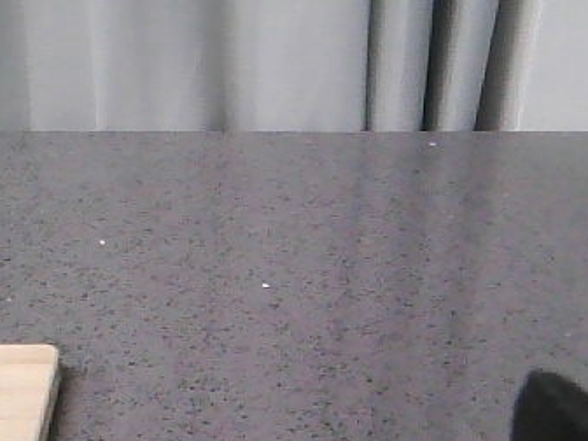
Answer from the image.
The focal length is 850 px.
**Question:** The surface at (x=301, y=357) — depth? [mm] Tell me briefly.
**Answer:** Maybe 465 mm.

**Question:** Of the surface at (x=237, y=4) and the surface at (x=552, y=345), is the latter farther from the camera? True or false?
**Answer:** false

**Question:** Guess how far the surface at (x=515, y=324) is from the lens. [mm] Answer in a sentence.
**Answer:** I'd say 504 mm.

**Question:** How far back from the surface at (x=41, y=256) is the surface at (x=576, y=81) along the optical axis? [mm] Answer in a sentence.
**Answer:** The surface at (x=576, y=81) is 199 mm farther back.

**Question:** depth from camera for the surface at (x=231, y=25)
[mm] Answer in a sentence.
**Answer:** The surface at (x=231, y=25) sits about 701 mm away.

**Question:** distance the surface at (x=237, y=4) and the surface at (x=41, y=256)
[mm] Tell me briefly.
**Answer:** Straight line: 274 mm.

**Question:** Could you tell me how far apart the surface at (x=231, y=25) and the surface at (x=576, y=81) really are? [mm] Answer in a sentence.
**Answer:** My estimate is 295 mm.

